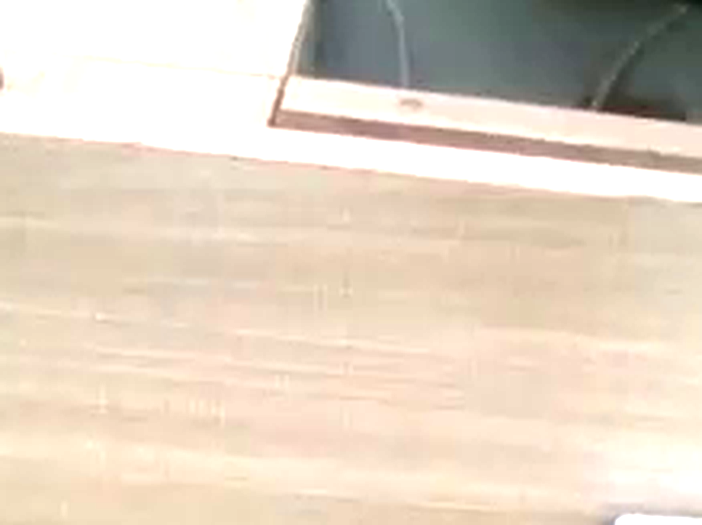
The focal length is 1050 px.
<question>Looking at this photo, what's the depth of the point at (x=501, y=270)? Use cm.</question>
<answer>37.0 centimeters</answer>
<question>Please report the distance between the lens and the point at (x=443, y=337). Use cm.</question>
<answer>38.3 centimeters</answer>
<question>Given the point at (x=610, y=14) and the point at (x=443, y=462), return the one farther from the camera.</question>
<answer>The point at (x=610, y=14)</answer>
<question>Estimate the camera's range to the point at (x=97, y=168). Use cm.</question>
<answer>37.0 centimeters</answer>
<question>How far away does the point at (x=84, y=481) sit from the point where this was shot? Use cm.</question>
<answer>42.3 centimeters</answer>
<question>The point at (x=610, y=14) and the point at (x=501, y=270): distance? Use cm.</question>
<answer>70.5 centimeters</answer>
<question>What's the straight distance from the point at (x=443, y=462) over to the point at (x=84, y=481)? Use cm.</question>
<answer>14.3 centimeters</answer>
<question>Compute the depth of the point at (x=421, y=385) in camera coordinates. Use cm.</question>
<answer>39.2 centimeters</answer>
